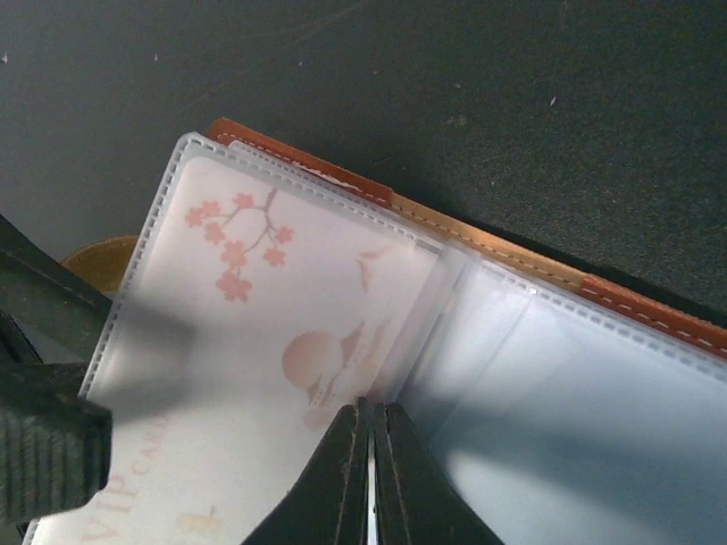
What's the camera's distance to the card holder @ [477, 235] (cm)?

It's 9.2 cm away.

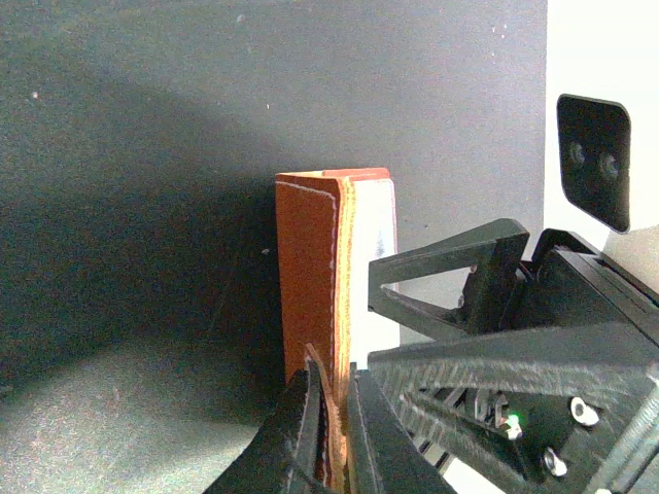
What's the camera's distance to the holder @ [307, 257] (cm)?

It's 10.2 cm away.

